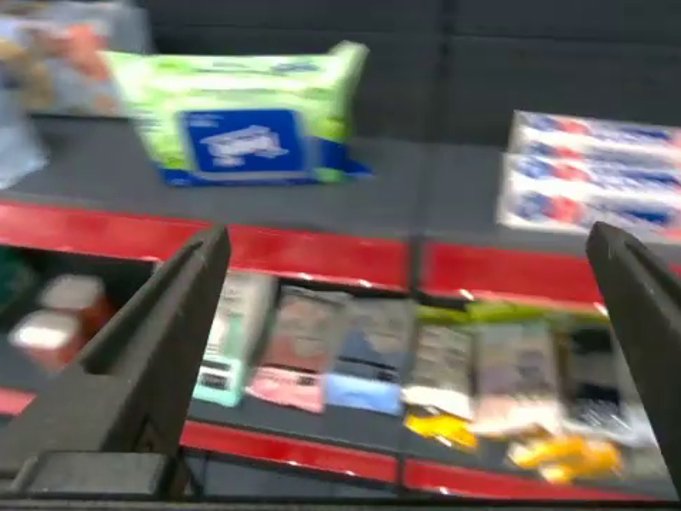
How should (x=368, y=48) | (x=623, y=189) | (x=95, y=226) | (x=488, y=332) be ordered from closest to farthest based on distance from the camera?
1. (x=623, y=189)
2. (x=95, y=226)
3. (x=368, y=48)
4. (x=488, y=332)

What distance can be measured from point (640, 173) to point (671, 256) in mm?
62

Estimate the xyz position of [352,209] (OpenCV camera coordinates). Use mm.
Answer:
(10, -37, 379)

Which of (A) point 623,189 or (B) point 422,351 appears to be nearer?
(A) point 623,189

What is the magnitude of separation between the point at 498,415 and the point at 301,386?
0.277 meters

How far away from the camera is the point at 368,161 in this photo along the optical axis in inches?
17.03

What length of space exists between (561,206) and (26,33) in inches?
19.91

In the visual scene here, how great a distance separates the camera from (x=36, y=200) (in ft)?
1.448

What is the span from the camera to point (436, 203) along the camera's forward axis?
37.8cm

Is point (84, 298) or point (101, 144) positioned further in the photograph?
point (84, 298)

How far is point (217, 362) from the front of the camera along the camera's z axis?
2.340ft

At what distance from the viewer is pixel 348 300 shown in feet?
2.539

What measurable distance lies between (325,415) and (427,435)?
0.148 m

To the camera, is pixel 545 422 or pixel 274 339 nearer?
pixel 545 422

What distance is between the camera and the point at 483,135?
17.96 inches

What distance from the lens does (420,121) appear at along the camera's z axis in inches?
19.13

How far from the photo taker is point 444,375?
66.8 centimetres

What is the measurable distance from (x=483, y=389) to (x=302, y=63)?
496 mm

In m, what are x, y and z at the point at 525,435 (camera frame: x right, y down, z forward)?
(0.240, 0.233, 0.596)

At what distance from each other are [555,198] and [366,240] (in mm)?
139

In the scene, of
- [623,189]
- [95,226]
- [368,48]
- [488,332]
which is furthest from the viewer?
[488,332]

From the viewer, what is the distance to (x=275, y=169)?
1.300 ft

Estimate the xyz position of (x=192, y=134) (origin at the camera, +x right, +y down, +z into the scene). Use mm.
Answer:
(-116, -95, 376)
